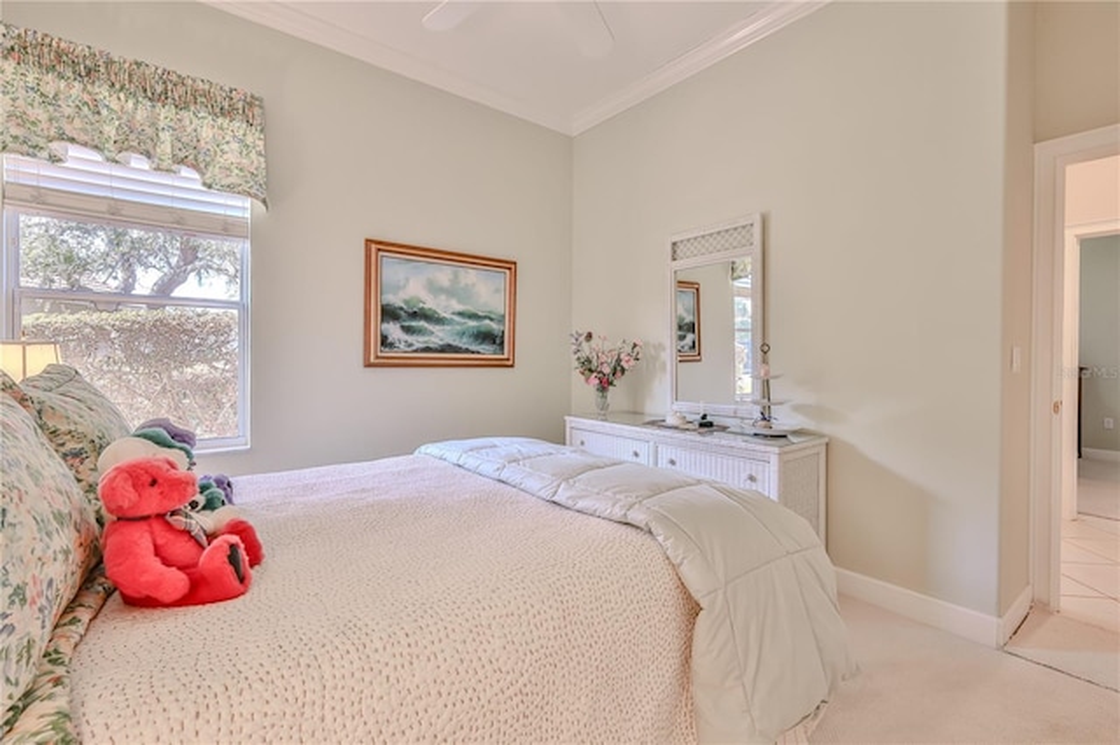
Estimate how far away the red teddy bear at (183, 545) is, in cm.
89.8
